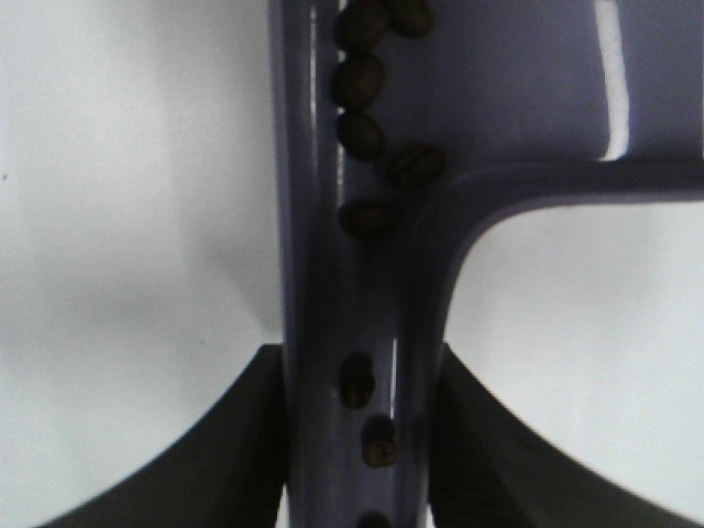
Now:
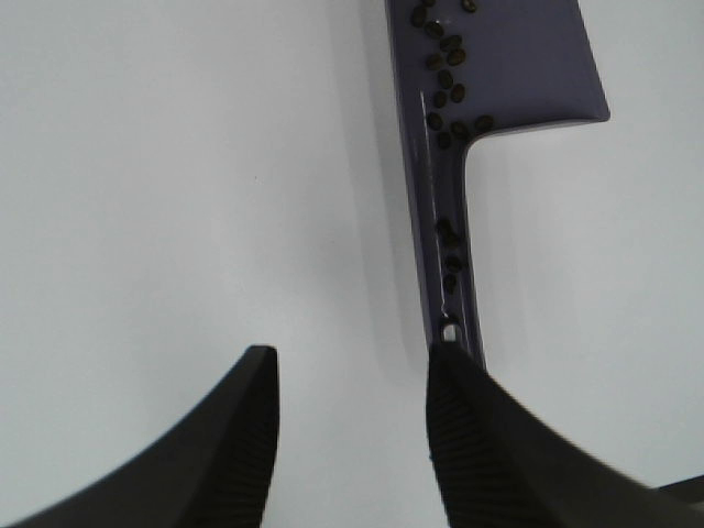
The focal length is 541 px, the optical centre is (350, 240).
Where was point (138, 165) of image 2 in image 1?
out of view
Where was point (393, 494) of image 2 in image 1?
out of view
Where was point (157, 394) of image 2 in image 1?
out of view
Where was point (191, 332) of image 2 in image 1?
out of view
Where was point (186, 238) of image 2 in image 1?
out of view
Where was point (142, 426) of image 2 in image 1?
out of view
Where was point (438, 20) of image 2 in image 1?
out of view
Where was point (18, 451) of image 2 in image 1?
out of view
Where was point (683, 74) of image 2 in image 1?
out of view
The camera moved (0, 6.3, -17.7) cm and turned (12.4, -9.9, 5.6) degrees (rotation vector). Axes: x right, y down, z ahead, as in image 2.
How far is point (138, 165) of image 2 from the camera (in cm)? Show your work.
Match in image 1: out of view, so can't triangulate
Depth by eye ≈ 31.1 cm
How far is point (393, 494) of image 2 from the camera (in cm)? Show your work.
Match in image 1: out of view, so can't triangulate
Depth by eye ≈ 32.7 cm
